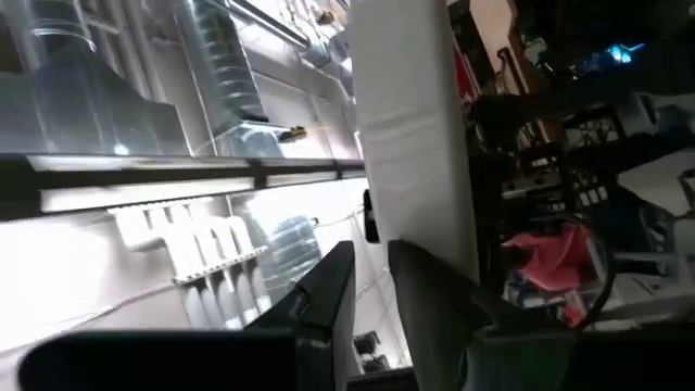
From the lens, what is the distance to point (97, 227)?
5.353 ft

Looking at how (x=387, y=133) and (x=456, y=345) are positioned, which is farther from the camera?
(x=387, y=133)

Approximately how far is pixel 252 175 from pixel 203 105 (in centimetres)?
111.4

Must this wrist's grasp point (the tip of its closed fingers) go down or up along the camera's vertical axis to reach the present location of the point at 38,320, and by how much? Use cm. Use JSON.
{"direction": "down", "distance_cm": 48.0}

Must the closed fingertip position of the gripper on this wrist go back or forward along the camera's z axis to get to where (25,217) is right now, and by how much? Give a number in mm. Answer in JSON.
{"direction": "forward", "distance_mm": 874}

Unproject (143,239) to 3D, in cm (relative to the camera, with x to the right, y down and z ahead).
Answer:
(-100.1, 22.7, 173.1)

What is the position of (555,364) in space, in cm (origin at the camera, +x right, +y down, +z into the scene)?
(2.5, 2.0, 4.1)

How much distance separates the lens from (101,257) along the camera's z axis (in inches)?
63.42

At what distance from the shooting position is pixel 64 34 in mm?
1447

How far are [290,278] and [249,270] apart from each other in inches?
14.74

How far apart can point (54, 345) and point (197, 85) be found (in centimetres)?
306.9

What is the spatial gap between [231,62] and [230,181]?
127.9 cm

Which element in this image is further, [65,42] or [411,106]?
[65,42]

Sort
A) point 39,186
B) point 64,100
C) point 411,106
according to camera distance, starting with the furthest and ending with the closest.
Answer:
point 64,100
point 39,186
point 411,106

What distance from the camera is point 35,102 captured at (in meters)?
1.297

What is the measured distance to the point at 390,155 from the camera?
0.362ft

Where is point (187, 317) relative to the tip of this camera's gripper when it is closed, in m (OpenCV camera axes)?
(-0.861, 0.646, 1.765)

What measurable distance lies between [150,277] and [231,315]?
0.506 metres

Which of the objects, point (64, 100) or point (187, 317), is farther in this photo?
point (187, 317)

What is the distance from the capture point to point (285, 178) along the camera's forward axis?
2.356 meters

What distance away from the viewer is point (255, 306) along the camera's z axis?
2.186 metres

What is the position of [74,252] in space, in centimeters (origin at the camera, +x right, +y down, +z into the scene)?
(-119.0, 25.9, 152.7)

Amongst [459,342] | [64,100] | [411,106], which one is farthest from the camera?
[64,100]

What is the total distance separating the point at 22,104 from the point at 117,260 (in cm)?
76.2

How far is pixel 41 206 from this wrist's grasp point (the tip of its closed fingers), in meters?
1.284

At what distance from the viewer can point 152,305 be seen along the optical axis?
1.746 metres

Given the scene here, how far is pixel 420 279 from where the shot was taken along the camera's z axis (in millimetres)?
85
